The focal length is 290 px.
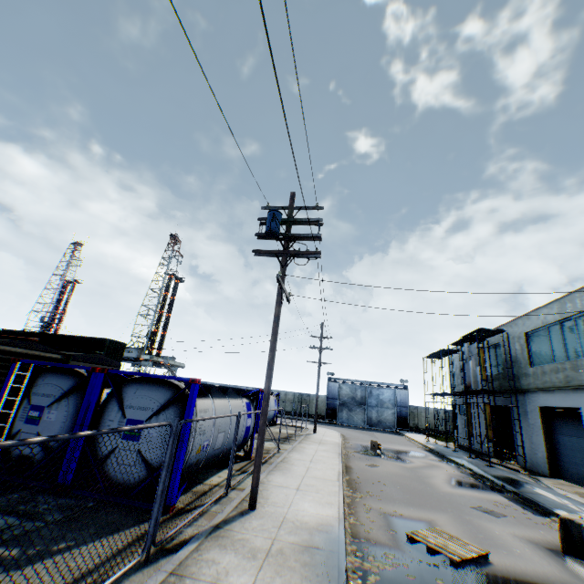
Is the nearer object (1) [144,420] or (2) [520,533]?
(1) [144,420]

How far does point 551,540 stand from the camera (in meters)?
8.34

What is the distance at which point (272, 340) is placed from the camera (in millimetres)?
8984

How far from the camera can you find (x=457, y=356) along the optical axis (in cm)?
3191

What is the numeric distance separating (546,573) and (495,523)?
10.00ft

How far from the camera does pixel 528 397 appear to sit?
19781mm

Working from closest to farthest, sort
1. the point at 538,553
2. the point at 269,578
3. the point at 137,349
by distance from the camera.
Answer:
the point at 269,578
the point at 538,553
the point at 137,349

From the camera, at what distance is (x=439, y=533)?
7.51m

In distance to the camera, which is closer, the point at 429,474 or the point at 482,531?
the point at 482,531

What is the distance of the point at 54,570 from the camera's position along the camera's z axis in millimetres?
4410

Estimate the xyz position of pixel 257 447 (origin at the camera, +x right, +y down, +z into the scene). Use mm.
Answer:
(-938, 4267, 8008)

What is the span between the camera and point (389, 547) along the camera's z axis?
683 centimetres

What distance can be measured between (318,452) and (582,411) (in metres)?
14.2

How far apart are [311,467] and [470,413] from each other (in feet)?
53.1

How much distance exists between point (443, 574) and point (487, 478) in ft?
40.7

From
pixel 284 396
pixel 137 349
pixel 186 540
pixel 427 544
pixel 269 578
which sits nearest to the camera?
pixel 269 578

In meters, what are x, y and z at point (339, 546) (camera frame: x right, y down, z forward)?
(1.01, 5.37, 6.17)

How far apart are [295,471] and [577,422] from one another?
52.8 feet

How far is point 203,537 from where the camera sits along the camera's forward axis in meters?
5.86

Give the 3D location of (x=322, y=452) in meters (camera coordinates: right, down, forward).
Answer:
(1.77, 9.27, 16.91)

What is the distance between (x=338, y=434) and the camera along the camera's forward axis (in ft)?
86.9

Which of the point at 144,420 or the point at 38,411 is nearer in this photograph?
the point at 144,420

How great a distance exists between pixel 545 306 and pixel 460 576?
18320 millimetres
